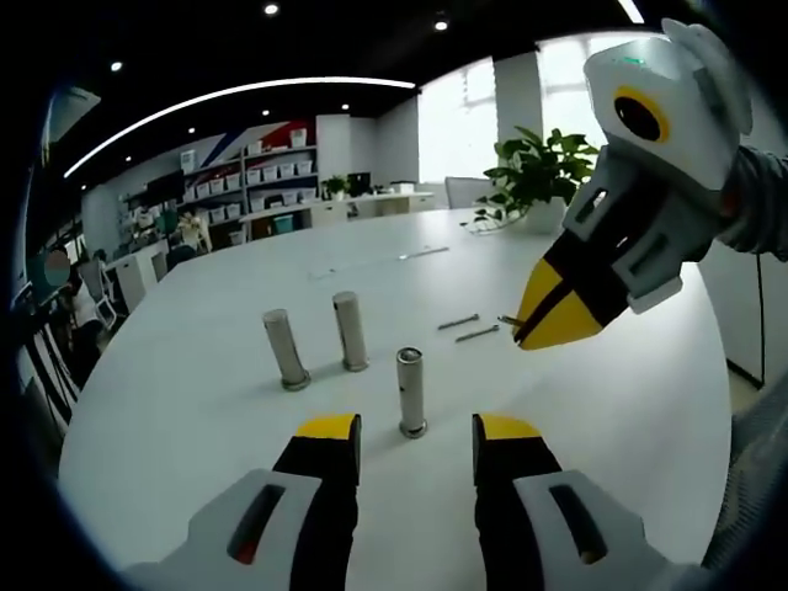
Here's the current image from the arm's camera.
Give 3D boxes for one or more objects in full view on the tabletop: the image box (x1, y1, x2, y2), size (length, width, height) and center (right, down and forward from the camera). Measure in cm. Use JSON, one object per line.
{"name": "silver metal cylinder", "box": [396, 347, 427, 438], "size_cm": [1.5, 1.2, 6.2], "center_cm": [1.1, 6.0, 14.1]}

